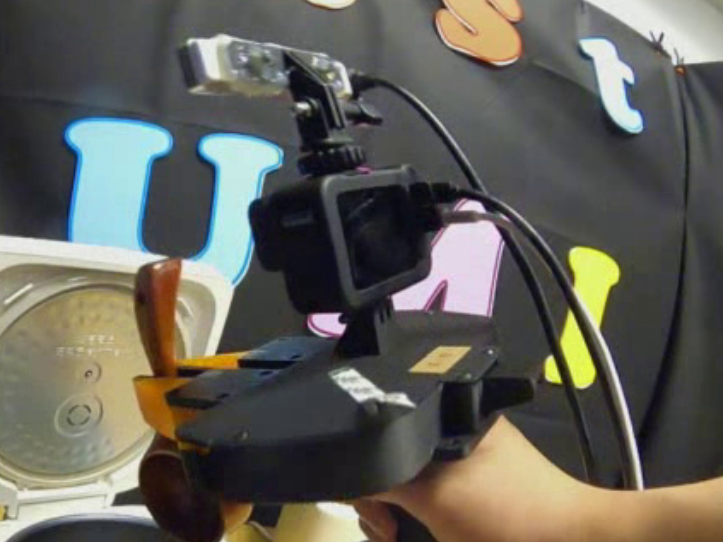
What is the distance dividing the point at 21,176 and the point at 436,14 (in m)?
0.838

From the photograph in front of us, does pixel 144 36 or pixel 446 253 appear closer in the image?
pixel 144 36

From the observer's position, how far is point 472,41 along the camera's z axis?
39.29 inches

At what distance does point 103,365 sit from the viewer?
0.389 m

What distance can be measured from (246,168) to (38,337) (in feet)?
1.765

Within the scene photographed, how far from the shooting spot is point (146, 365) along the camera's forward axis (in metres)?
0.424

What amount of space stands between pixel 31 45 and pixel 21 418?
0.697 metres

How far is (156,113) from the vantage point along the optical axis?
76.7 cm

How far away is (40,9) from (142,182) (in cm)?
39.2

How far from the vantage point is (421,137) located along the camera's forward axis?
939 mm

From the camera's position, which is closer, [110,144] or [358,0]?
[110,144]

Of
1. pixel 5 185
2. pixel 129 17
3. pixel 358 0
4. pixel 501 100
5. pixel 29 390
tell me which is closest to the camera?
pixel 29 390

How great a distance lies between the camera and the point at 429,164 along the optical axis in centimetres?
94.1

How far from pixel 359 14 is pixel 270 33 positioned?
0.185 m

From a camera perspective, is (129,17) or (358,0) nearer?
(129,17)

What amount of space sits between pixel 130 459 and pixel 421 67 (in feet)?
2.852

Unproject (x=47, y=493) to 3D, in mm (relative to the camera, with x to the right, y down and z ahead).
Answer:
(-253, 214, 366)

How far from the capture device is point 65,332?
13.93 inches

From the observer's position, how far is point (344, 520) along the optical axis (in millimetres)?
534

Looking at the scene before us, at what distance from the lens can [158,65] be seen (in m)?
0.771

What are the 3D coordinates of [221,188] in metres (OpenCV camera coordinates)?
(-0.204, -0.142, 0.801)

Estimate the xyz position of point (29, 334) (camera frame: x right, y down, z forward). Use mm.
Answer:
(-230, 48, 329)

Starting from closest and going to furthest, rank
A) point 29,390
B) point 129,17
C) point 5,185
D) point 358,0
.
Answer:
point 29,390 < point 5,185 < point 129,17 < point 358,0
